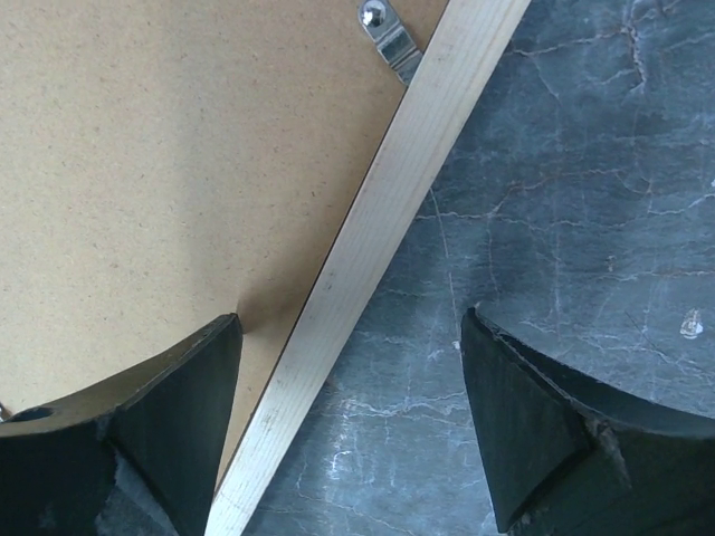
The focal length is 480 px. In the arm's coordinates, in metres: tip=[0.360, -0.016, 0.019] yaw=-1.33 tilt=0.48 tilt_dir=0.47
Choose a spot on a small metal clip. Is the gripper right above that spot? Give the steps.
Small metal clip: at (401, 55)
Where the gripper would land: (349, 323)
Error right in the picture ~ 0.014 m
Error up in the picture ~ 0.077 m
Picture right, in the arm's axes = (cos(yaw), sin(yaw)) = (cos(-1.33), sin(-1.33)) = (0.238, -0.971)
Picture up, in the arm's axes = (-sin(yaw), cos(yaw)) = (0.971, 0.238)
Move = error right * picture right + error up * picture up = 0.014 * (0.238, -0.971) + 0.077 * (0.971, 0.238) = (0.078, 0.005) m
New position = tip + move = (0.360, -0.016) + (0.078, 0.005) = (0.438, -0.011) m
Length of the move = sqrt(0.078**2 + 0.005**2) = 0.078 m
Lined up (within 0.02 m)? 0.078 >= 0.02, so no
